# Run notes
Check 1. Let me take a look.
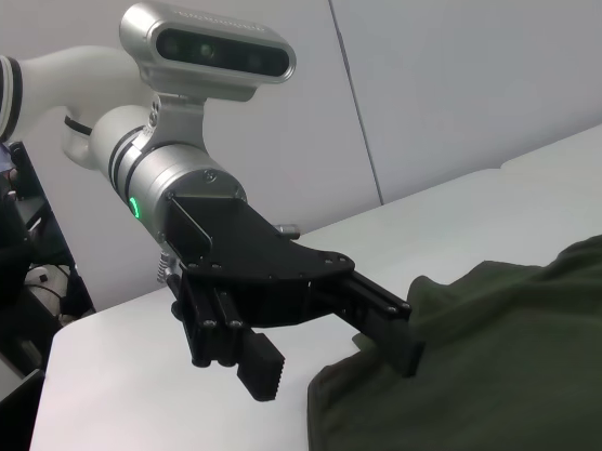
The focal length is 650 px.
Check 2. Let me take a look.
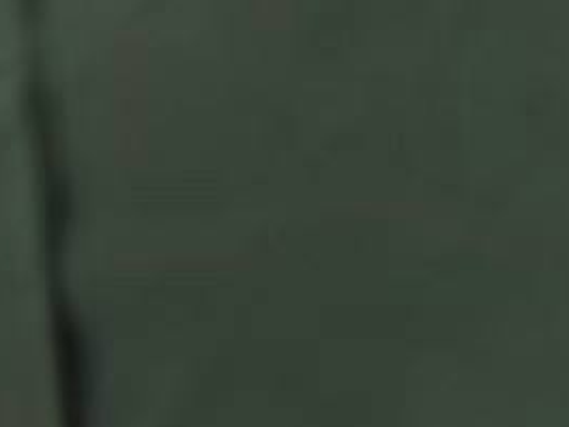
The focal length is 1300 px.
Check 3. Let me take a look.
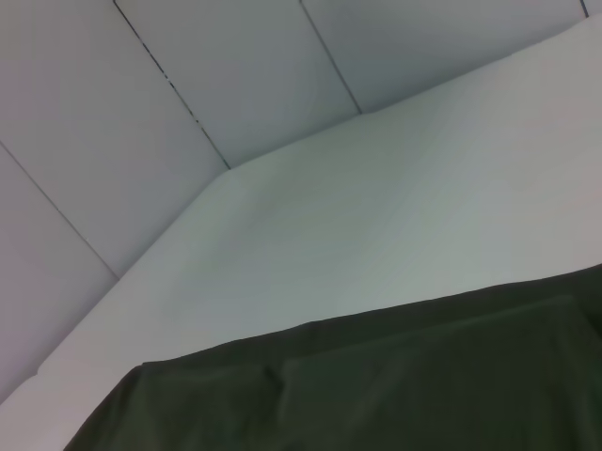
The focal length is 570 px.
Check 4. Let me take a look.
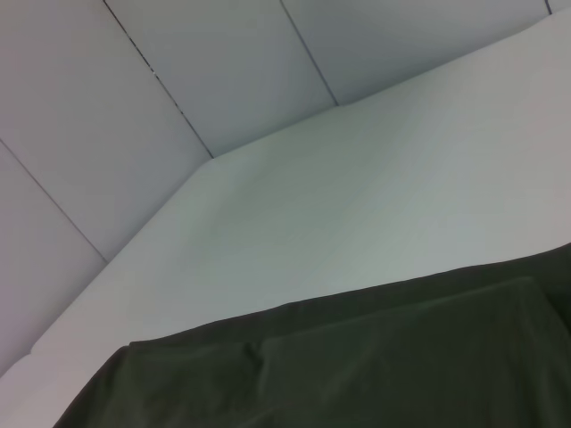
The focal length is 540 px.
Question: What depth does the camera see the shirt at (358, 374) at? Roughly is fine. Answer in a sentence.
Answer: Measured from the camera, the shirt at (358, 374) is 408 mm away.

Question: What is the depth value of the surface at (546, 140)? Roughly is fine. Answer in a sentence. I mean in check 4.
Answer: Relative to the camera, the surface at (546, 140) sits at a depth of 539 mm.

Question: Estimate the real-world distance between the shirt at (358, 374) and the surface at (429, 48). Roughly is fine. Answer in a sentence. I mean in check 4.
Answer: The estimated distance from the surface at (429, 48) to the shirt at (358, 374) is 673 mm.

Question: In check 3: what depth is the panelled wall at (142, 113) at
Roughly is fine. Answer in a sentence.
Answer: The z-distance from the camera to the panelled wall at (142, 113) is 1150 mm.

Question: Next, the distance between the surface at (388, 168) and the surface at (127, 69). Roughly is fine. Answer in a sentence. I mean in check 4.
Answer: The distance from the surface at (388, 168) to the surface at (127, 69) is 703 mm.

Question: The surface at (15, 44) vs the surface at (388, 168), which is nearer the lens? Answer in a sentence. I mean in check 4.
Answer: Of the surface at (15, 44) and the surface at (388, 168), the camera is closer to the surface at (388, 168).

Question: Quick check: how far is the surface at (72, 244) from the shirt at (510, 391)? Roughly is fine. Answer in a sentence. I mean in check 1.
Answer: In the real scene, the surface at (72, 244) and the shirt at (510, 391) are separated by 569 mm, point to point.

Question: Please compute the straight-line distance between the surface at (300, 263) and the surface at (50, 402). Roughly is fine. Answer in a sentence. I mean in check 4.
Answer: Measured in 3D, the distance from the surface at (300, 263) to the surface at (50, 402) is 367 mm.

